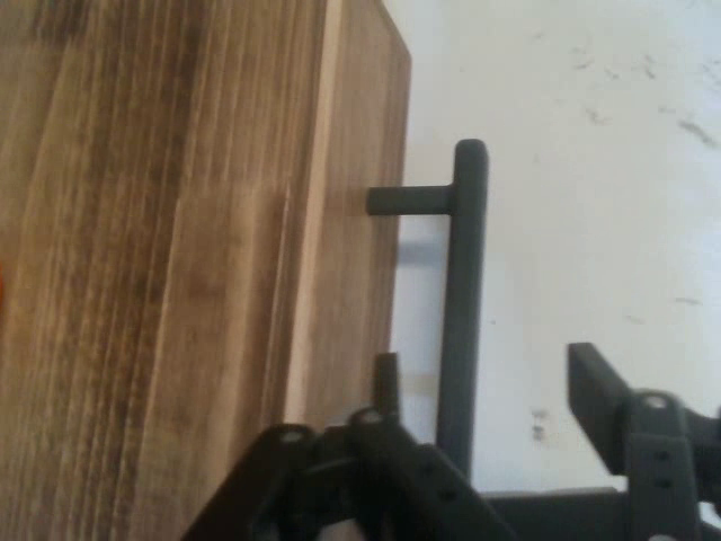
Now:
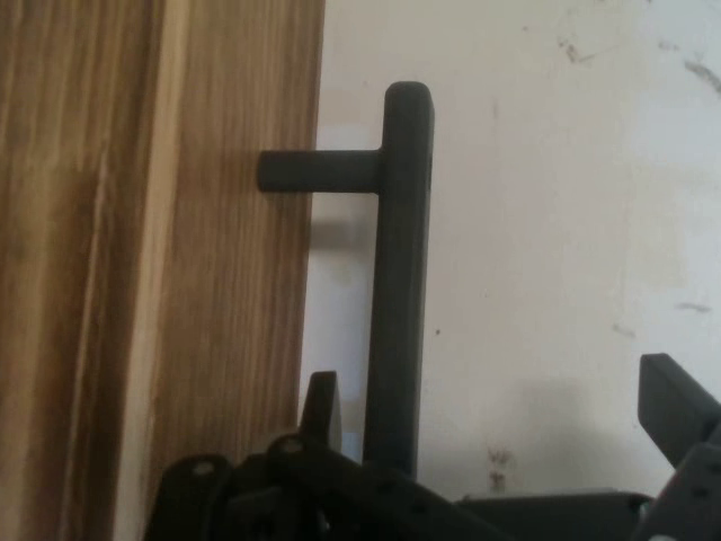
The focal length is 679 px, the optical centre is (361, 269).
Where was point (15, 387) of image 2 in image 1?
[235, 320]
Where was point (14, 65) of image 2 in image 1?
[232, 133]
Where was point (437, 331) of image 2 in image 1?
[493, 322]
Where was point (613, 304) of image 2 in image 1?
[626, 300]
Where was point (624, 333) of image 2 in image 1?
[635, 321]
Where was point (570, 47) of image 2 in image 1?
[593, 113]
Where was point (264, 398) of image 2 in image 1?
[367, 360]
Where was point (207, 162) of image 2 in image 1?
[340, 192]
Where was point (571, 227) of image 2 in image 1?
[594, 243]
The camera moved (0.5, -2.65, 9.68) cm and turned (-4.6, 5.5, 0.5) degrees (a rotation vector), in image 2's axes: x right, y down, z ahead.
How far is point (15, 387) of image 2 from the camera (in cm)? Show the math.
Same point in image 1: (235, 320)
Lens distortion: small
Corrected for the turn = (235, 320) rotated by (4.6, -5.5, -0.5) degrees = (167, 267)
Parallax in x = 167 - 15 = 152 px
Pixels from centre = 167 - 361 = -194 px
Depth = (focal length × move right - pixels from centre × move ahead) / parallax = (679 × 0.5 - (-194) × 9.68) / 152 = (339.5 - (-1877.92)) / 152 = 2217.42 / 152 = 14.6 cm
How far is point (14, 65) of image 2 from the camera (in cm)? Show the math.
Same point in image 1: (232, 133)
Lens distortion: small
Corrected for the turn = (232, 133) rotated by (4.6, -5.5, -0.5) degrees = (158, 73)
Parallax in x = 158 - 14 = 144 px
Pixels from centre = 158 - 361 = -203 px
Depth = (focal length × move right - pixels from centre × move ahead) / parallax = (679 × 0.5 - (-203) × 9.68) / 144 = (339.5 - (-1965.04)) / 144 = 2304.54 / 144 = 16.0 cm
